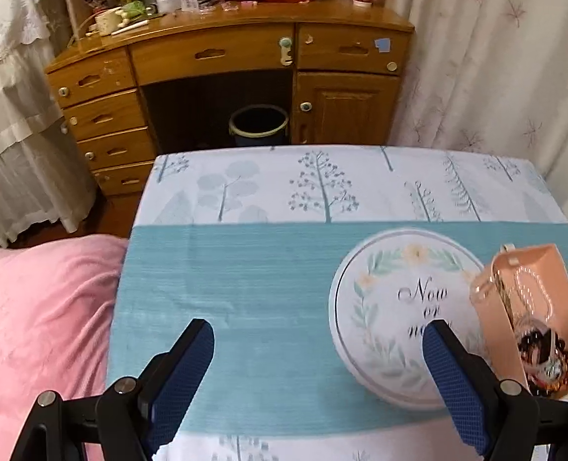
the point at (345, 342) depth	26.9 cm
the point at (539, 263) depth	29.3 cm
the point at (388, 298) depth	29.4 cm
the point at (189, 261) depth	32.6 cm
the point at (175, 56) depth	75.4 cm
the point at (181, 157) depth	42.9 cm
